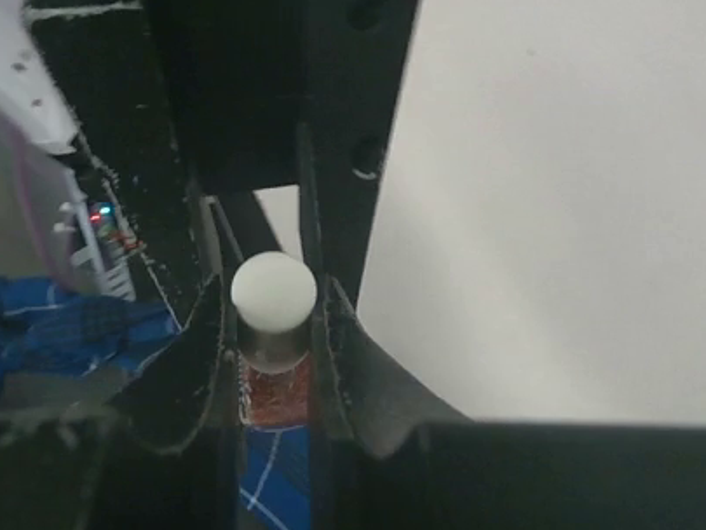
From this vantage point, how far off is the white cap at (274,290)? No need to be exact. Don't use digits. Twelve centimetres
